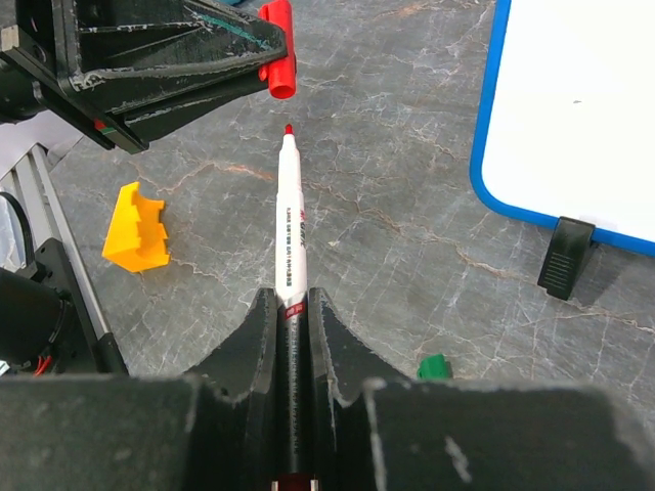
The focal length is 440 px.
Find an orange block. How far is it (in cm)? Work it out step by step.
Location: (135, 246)
Endpoints: (112, 221), (167, 236)
Size in pixels = √((167 − 112)² + (236 − 221)²) = 57 px
Real size ≈ 4.2 cm
Distance from the camera = focal length × real size ÷ size in pixels = 440 × 4.2 ÷ 57 = 32.4 cm
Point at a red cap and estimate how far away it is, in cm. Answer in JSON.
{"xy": [276, 72], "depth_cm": 17.6}
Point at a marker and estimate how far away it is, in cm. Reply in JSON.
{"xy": [292, 343], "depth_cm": 9.9}
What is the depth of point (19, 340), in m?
0.313
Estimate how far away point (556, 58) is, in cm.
16.9
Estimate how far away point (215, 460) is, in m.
0.035
